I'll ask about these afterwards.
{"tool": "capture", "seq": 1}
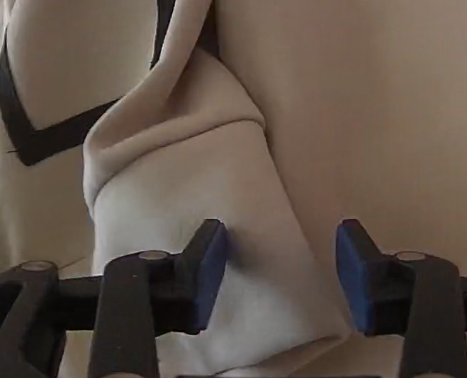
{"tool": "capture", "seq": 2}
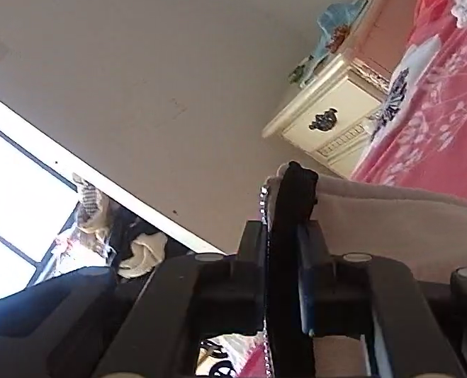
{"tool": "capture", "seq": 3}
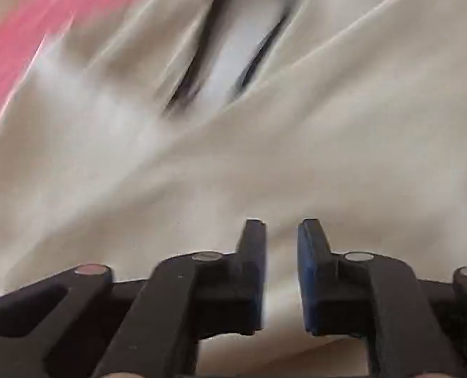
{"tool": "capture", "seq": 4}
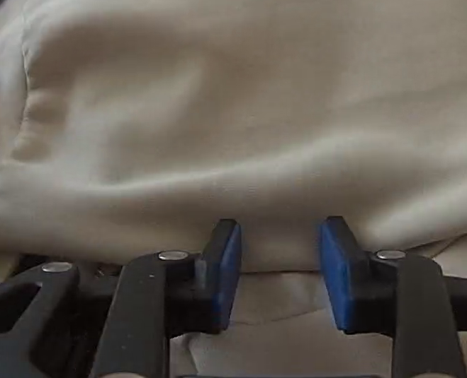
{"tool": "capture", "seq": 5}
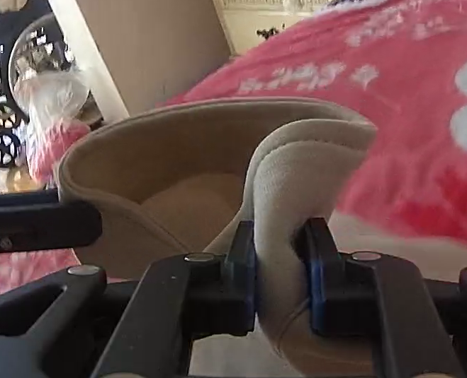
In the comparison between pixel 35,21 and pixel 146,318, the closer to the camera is pixel 146,318.
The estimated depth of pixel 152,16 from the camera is 154.6 cm.
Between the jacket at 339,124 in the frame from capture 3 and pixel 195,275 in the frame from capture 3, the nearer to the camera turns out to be pixel 195,275 in the frame from capture 3.
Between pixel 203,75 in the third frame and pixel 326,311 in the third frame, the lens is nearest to pixel 326,311 in the third frame.
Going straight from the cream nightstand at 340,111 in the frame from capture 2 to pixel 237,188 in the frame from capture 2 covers 52.7 cm.
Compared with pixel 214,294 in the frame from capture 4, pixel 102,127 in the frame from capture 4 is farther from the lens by 9.0 cm.
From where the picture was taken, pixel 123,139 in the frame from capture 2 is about 161.2 cm away.
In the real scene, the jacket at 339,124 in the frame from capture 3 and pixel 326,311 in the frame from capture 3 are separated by 15.7 cm, point to point.
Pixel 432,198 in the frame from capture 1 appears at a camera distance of 16.2 cm.
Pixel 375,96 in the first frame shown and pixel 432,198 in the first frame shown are 4.0 cm apart.
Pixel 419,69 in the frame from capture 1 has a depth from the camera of 16.8 cm.
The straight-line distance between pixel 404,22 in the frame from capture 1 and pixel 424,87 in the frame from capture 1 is 2.5 cm.
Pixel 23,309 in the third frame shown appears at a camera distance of 8.0 cm.
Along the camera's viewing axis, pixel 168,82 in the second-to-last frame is 17.6 cm out.
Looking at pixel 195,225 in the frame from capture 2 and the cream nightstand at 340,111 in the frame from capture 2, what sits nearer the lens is the cream nightstand at 340,111 in the frame from capture 2.
